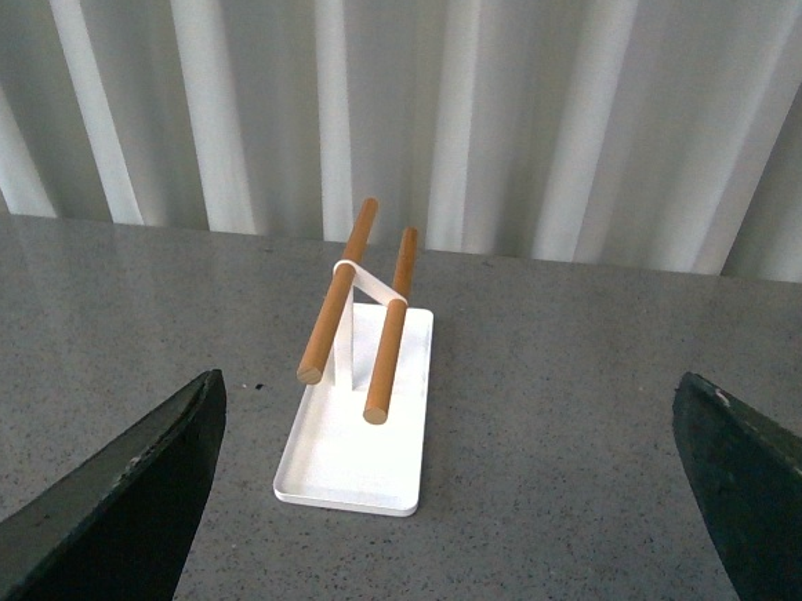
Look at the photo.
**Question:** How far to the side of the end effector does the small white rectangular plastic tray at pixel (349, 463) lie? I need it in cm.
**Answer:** Left by 4.4cm.

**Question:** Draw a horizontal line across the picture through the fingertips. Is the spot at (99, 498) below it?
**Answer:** Yes.

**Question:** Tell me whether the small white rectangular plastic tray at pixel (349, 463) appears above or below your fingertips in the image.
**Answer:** Below.

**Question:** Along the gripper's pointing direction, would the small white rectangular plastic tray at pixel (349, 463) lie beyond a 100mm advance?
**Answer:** Yes.

